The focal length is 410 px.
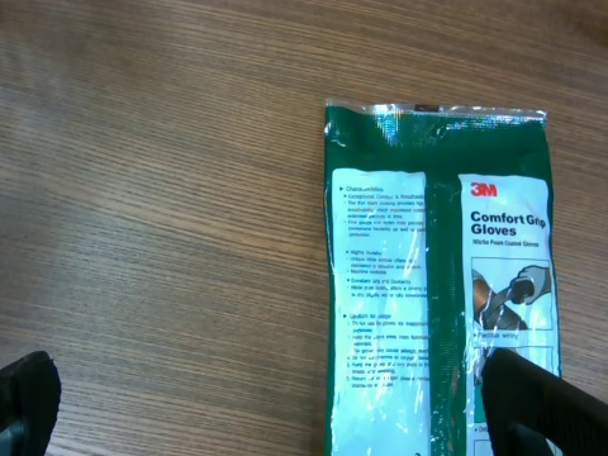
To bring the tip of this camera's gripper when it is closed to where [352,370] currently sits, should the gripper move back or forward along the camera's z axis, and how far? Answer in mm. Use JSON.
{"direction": "forward", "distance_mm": 121}

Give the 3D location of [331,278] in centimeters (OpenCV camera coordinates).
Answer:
(1.4, 2.7, 22.5)

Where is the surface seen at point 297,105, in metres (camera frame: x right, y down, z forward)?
(-0.005, -0.073, 0.247)

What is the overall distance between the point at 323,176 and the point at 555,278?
0.472 feet

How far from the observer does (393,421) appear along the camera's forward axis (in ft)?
0.70

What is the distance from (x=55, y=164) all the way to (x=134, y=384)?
13.2 cm

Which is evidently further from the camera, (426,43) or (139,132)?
(426,43)

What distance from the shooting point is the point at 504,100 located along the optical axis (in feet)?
0.86

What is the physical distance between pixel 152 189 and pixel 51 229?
0.06 m

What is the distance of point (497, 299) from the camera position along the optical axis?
0.23 metres

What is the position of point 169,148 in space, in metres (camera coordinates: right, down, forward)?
(-0.078, -0.046, 0.234)

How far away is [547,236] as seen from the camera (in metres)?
0.24

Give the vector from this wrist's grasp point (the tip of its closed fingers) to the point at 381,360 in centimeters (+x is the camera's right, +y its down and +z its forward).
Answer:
(4.8, 3.5, 12.3)

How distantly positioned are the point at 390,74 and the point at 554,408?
222mm

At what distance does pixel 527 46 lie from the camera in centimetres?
27.1

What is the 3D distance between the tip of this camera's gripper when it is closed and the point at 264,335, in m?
0.14

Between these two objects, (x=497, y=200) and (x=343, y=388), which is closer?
(x=343, y=388)

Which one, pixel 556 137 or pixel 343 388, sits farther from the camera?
pixel 556 137

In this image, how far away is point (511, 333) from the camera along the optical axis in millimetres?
230

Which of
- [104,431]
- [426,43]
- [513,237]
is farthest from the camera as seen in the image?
[426,43]

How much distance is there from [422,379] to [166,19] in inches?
9.95

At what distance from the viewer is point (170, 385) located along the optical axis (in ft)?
0.71

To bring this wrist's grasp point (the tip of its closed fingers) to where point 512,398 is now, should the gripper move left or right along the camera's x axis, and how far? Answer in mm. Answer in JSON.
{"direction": "right", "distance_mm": 50}

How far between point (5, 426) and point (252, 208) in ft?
0.58

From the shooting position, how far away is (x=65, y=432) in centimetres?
20.8

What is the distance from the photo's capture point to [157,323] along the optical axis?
0.724 ft

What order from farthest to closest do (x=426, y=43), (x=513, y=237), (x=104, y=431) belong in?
(x=426, y=43)
(x=513, y=237)
(x=104, y=431)
